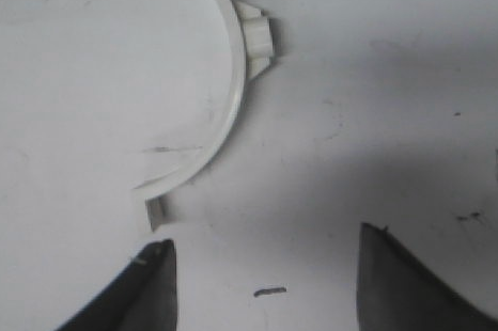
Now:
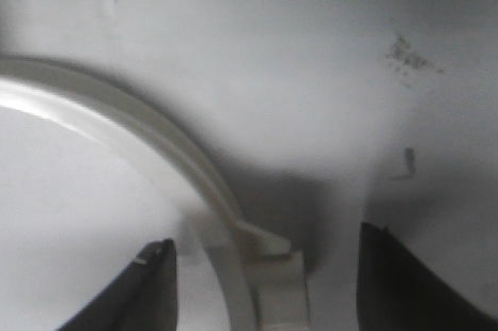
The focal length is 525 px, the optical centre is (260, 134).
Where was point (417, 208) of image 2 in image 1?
out of view
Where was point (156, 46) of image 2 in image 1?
out of view
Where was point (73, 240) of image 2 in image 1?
[143, 30]
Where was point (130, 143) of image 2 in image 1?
out of view
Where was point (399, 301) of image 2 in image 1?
on the gripper
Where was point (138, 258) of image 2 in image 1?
on the gripper
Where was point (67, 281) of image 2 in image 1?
[140, 55]
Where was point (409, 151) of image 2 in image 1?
out of view
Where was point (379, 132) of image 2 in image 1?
out of view
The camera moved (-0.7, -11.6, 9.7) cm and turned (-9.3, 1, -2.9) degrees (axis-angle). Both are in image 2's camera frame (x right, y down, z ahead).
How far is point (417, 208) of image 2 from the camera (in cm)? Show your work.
In image 1: out of view, so can't triangulate
Depth ~ 12.8 cm
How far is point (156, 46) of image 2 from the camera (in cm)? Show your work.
In image 1: out of view, so can't triangulate
Depth ~ 12.0 cm
